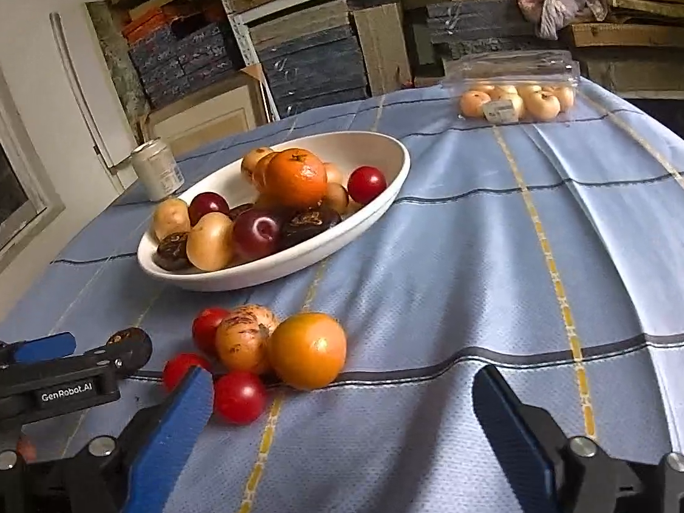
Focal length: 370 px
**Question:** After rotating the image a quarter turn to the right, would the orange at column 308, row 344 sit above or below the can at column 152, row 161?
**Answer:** below

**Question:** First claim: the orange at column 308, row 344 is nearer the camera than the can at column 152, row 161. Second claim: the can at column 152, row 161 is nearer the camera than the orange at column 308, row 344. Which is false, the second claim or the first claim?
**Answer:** the second claim

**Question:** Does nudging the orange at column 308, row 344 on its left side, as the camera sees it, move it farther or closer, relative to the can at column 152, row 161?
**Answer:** farther

